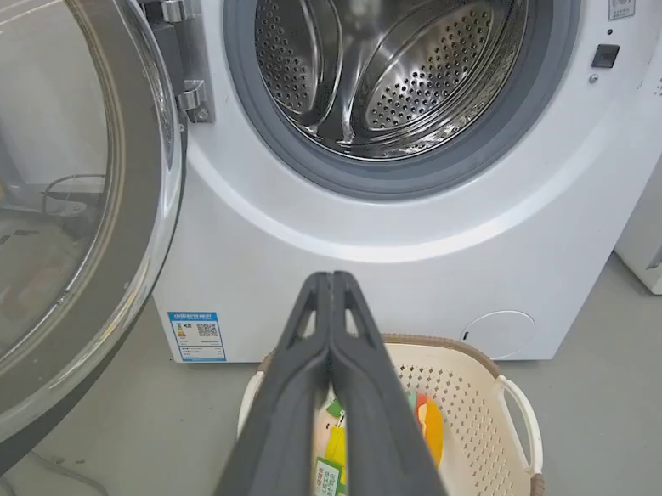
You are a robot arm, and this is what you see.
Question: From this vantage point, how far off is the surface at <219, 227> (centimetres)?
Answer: 50

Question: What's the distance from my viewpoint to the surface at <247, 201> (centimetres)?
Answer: 49

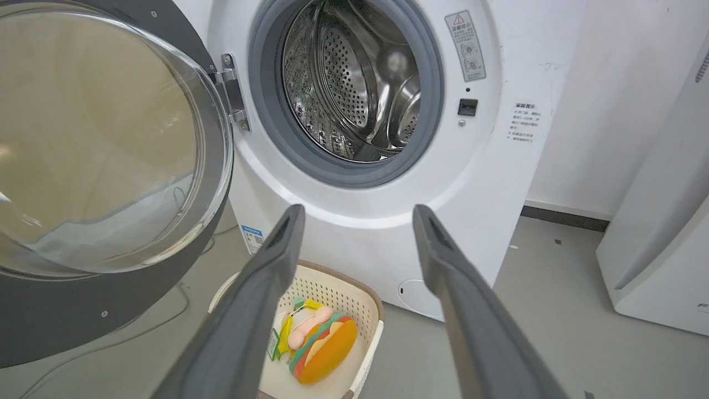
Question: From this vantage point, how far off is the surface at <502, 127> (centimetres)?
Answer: 34

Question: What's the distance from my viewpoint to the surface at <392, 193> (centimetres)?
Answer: 48

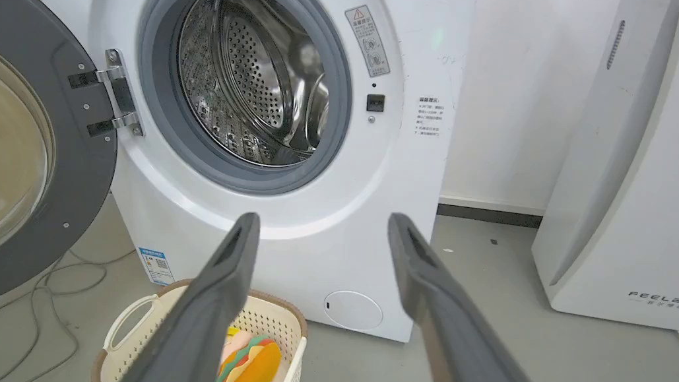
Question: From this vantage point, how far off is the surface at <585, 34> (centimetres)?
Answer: 73

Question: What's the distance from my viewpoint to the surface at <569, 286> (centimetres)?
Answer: 67

